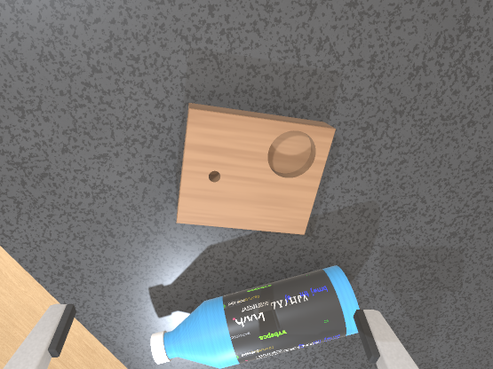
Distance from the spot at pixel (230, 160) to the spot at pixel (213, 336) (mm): 163
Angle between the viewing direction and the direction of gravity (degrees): 24
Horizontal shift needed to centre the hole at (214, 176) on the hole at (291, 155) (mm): 65
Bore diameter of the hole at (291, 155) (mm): 40
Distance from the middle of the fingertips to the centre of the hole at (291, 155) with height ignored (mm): 76
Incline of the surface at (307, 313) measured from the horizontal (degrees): 38
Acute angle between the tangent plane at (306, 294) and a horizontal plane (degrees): 67
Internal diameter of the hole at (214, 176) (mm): 10
